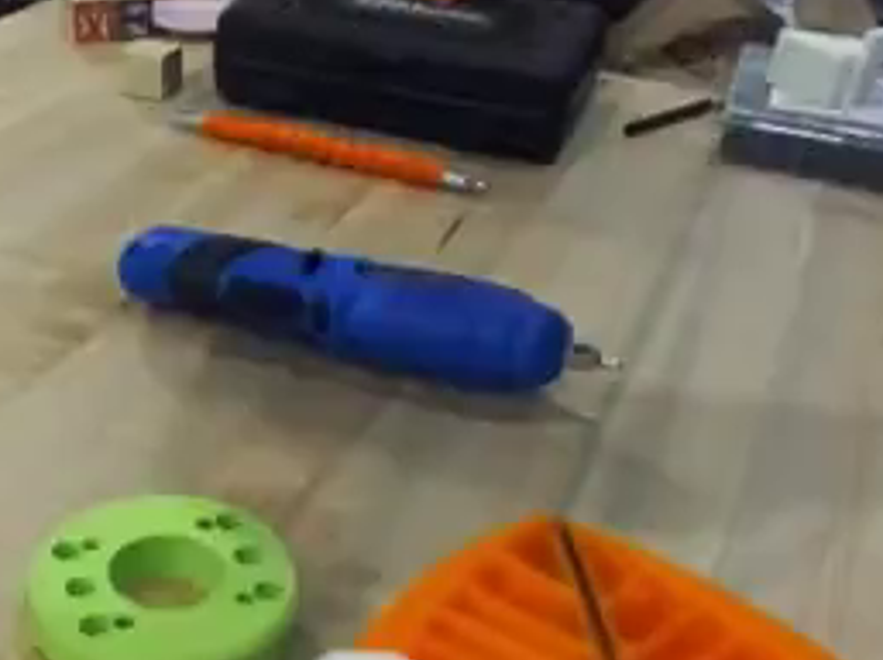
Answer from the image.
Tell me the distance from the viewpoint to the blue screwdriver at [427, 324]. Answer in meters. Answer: I'd estimate 0.53 meters.
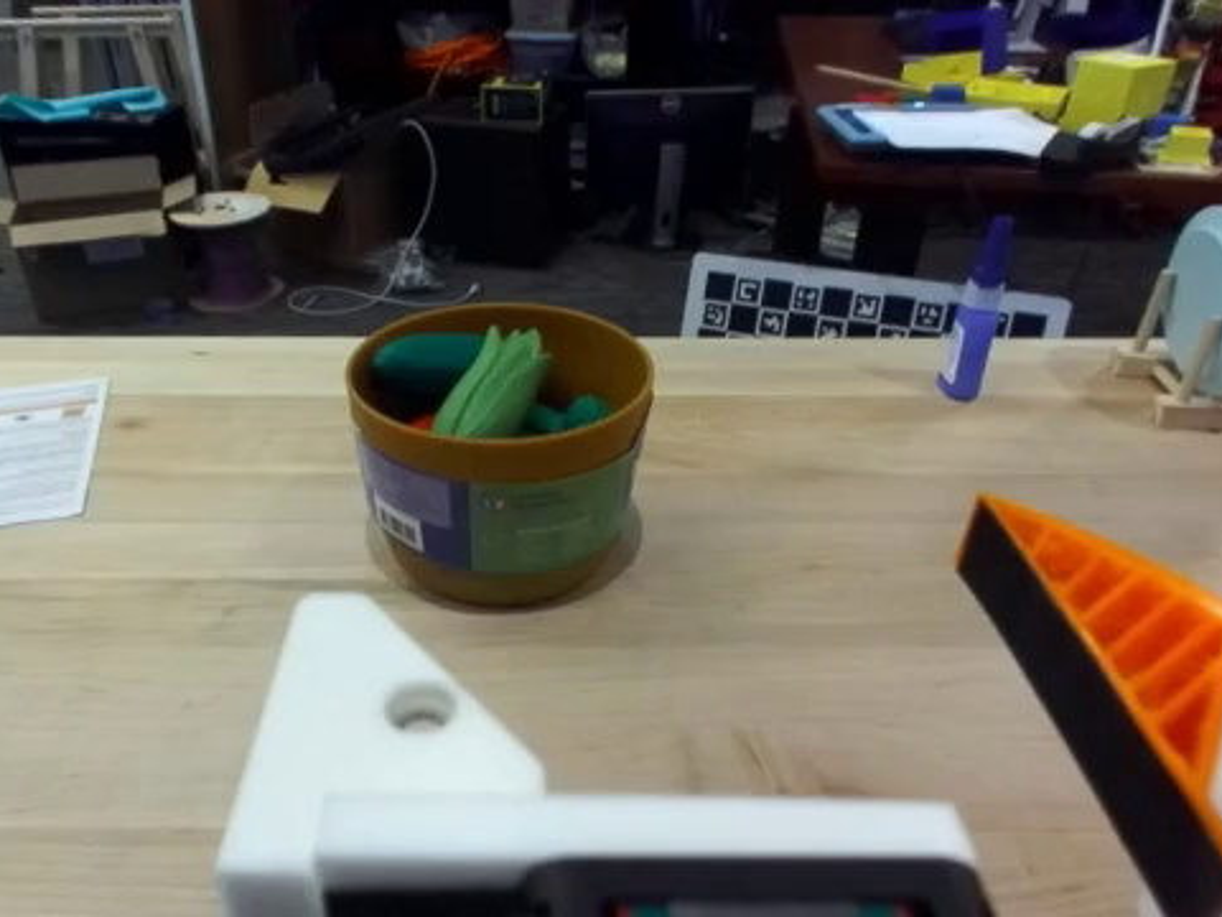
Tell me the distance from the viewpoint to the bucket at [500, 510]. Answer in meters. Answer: I'd estimate 0.40 meters.
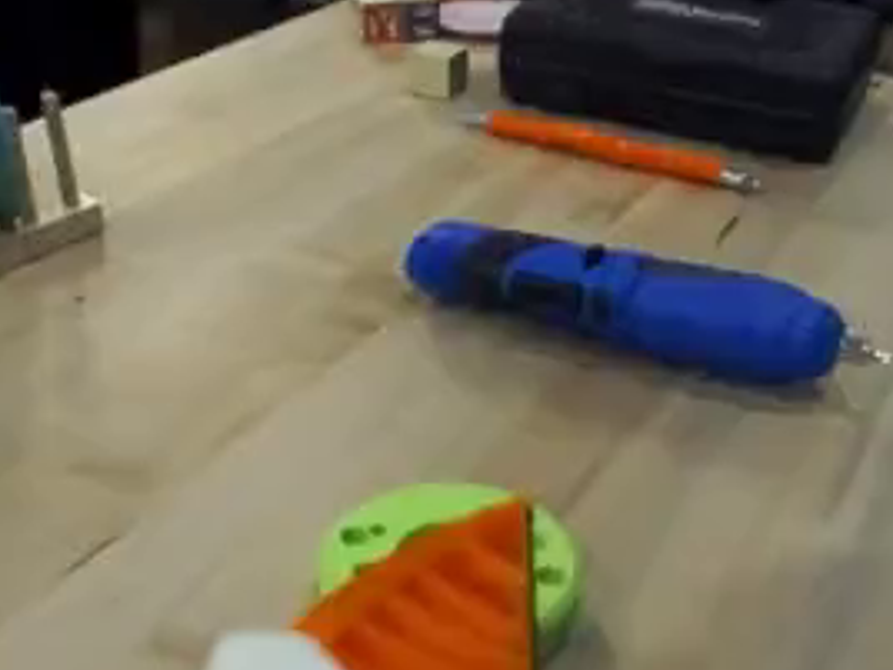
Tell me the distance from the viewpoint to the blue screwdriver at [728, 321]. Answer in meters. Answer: I'd estimate 0.53 meters.
